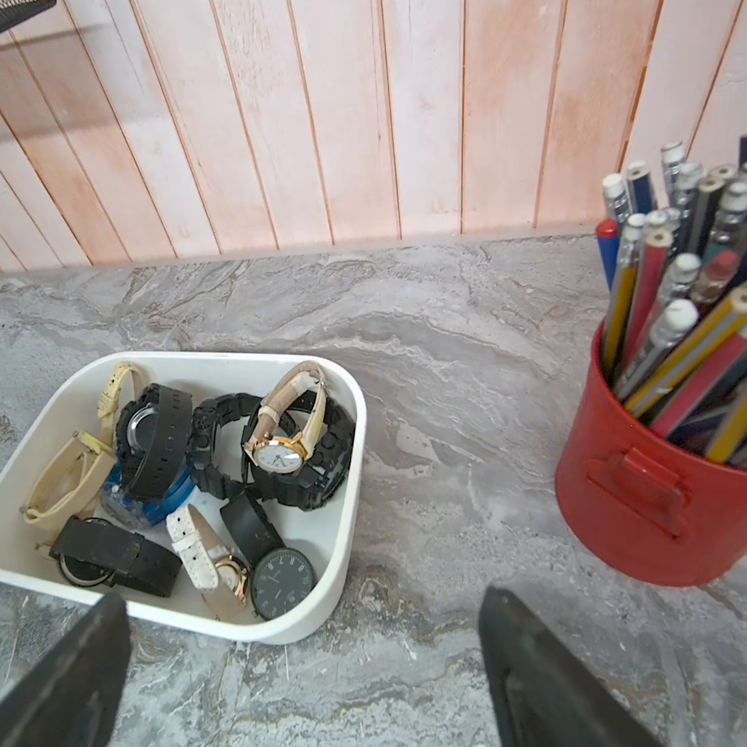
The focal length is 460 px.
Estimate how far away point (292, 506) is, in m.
0.303
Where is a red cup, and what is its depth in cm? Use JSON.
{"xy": [671, 514], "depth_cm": 19.4}
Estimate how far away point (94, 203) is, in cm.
55.6
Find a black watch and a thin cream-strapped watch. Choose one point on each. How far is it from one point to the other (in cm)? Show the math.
Black watch: pixel (156, 449), depth ≈ 28.6 cm
Thin cream-strapped watch: pixel (279, 455), depth ≈ 27.4 cm
Gap in the image plane ≈ 7.7 cm
Depth gap = 28.6 - 27.4 = 1.2 cm
Total distance = √(gap in the image plane² + depth gap²) = √(7.7² + 1.2²) = 7.8 cm
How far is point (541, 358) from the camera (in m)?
0.355
